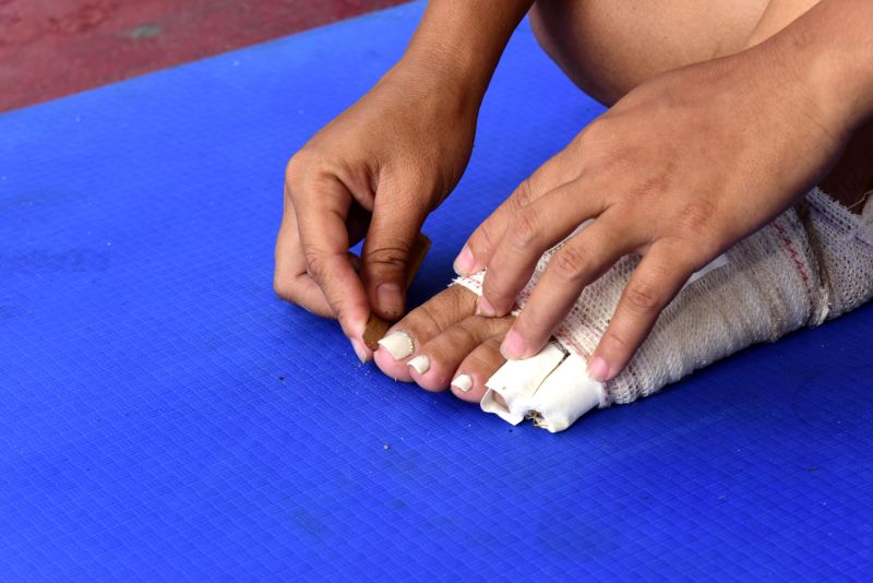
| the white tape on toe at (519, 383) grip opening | 2.4 centimeters |
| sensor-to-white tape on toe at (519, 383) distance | 91.5 centimeters |
